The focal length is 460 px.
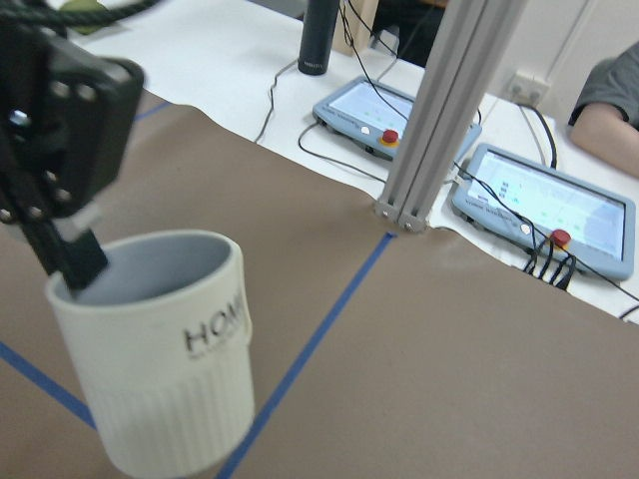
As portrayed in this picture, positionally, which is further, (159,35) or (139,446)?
(159,35)

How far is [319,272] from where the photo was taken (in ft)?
1.68

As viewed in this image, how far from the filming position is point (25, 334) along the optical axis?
1.342 feet

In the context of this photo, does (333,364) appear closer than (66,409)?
No

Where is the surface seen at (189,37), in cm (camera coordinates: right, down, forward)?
(-31.5, -48.1, 110.5)

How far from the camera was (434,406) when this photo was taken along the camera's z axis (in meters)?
0.42

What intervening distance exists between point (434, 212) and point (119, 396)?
2.115 ft

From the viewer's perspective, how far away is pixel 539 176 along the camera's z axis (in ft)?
2.80

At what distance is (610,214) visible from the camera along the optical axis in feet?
2.65

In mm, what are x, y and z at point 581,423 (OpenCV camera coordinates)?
(247, 176, 435)

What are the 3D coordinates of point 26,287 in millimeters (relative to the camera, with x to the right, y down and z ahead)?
(-282, 48, 442)

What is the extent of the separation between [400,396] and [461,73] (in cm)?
30.9

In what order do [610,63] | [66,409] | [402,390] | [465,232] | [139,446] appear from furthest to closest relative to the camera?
[610,63]
[465,232]
[402,390]
[66,409]
[139,446]

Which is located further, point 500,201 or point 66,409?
point 500,201

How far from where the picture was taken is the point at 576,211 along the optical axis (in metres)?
0.80

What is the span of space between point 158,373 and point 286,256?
0.31m

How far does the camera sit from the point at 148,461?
0.23 m

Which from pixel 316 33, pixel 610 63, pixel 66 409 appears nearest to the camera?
pixel 66 409

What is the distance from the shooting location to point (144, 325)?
202mm

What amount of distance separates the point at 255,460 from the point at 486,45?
406 mm

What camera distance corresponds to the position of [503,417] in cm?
42.7

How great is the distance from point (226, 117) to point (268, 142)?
10.7cm

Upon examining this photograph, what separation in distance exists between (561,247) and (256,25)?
939mm
